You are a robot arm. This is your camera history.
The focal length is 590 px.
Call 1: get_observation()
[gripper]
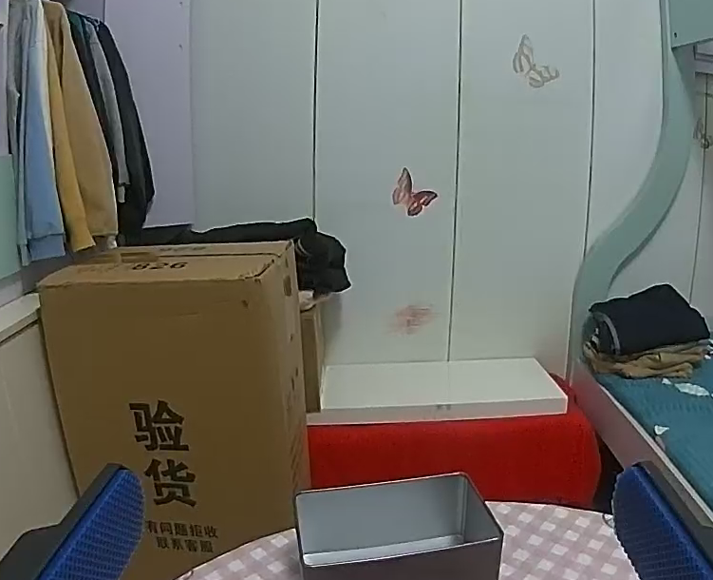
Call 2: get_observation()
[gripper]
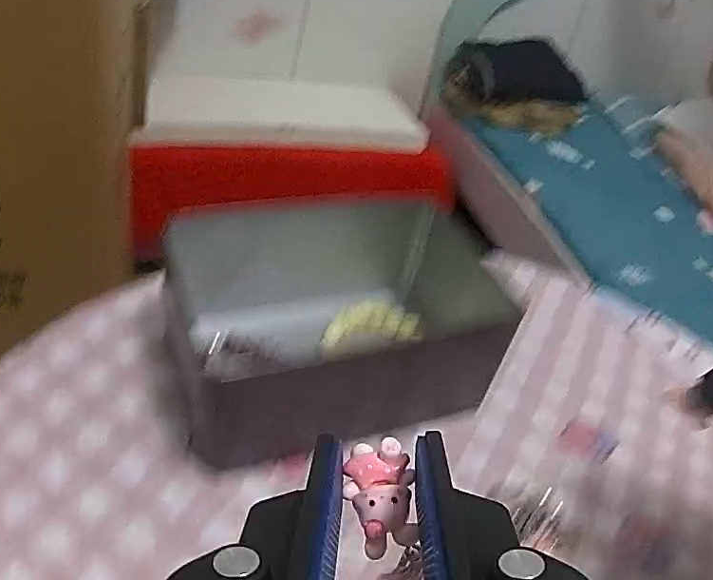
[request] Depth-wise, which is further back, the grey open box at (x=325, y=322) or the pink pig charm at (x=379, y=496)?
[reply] The grey open box.
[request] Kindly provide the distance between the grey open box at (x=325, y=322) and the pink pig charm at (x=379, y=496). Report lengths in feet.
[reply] 0.7 feet.
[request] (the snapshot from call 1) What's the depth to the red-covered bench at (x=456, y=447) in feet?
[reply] 4.7 feet.
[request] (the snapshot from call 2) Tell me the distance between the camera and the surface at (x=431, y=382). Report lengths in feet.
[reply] 0.8 feet.
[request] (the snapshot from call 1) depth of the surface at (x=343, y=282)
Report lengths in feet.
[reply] 5.2 feet.
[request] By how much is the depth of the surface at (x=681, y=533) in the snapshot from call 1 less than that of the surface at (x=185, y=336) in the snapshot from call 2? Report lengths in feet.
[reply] 0.5 feet.
